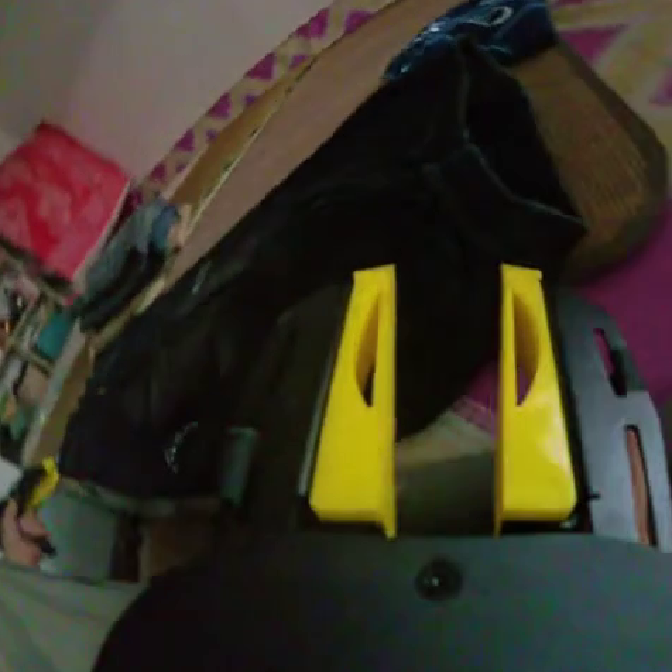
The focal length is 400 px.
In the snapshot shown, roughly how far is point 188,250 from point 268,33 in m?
2.09

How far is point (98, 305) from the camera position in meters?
1.40

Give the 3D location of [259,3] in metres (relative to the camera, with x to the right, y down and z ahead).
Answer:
(-0.705, -2.307, 2.250)

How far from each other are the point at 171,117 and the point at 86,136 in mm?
1172

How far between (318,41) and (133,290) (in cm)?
228.8

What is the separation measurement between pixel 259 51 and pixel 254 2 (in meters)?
0.40

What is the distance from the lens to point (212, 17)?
238.3 centimetres

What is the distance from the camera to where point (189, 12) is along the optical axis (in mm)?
2361

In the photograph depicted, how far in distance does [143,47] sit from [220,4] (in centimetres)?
84.4

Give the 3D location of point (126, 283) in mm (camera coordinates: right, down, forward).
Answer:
(-741, -157, 1327)

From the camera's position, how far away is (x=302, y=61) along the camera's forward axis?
2.57m

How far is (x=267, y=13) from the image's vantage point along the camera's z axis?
2.31 metres

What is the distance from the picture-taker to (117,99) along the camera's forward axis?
3.12 m

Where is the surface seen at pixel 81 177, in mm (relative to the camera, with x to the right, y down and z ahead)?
(-2758, -1482, 3614)

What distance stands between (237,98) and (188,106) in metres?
0.53

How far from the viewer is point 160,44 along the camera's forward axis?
261.4 cm

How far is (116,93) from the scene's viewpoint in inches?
120.70

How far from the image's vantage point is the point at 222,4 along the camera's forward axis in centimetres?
229.1
